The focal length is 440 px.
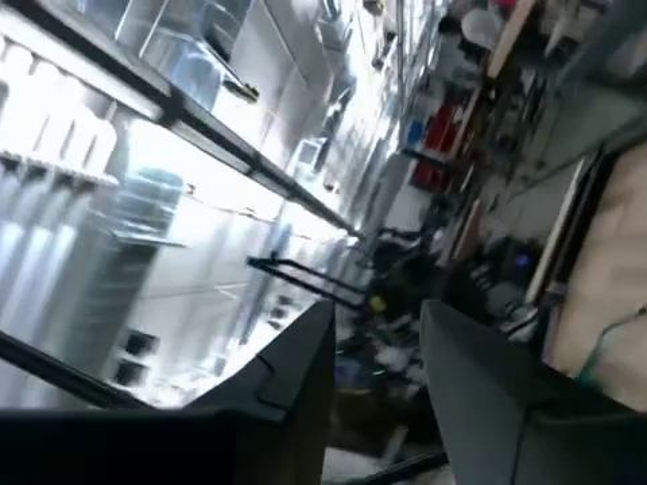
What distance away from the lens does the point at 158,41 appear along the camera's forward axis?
2.790m

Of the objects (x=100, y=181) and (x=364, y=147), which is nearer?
(x=100, y=181)

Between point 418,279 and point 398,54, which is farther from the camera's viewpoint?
point 398,54

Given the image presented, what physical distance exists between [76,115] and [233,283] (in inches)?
116.44

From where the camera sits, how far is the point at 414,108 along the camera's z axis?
5488mm

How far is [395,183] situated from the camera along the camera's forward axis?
541.2 cm

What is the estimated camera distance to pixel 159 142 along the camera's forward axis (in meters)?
2.785

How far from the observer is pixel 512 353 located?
72 mm

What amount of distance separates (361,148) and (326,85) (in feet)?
3.197

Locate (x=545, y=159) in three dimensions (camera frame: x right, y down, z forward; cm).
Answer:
(240.7, -90.0, 457.6)

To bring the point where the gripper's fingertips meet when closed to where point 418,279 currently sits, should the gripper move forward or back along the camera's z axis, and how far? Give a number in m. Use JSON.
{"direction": "forward", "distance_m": 0.542}

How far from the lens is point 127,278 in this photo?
2754 millimetres

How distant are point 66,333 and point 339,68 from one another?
4.544m

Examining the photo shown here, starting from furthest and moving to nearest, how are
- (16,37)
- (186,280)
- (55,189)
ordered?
1. (186,280)
2. (55,189)
3. (16,37)

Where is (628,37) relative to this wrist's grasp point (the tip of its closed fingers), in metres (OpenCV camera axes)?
(1.083, -0.756, 1.380)

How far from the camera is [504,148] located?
5.310 meters

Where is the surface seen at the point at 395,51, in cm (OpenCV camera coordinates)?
(93.9, -247.3, 554.7)

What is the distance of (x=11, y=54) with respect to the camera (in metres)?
1.942

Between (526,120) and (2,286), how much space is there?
5.365m

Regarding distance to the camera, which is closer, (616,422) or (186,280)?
(616,422)

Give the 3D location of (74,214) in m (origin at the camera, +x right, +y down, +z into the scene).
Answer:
(-1.360, -0.152, 2.418)

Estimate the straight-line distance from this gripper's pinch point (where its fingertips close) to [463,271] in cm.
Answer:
51.9

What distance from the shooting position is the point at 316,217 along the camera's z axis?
5.331 metres

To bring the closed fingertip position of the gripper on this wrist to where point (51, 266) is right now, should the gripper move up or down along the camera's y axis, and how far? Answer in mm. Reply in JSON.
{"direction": "down", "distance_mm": 109}

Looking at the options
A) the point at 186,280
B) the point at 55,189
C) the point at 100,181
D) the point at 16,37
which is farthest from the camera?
the point at 186,280

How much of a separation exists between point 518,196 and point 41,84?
184.80 inches

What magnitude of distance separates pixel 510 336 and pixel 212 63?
125.23 inches
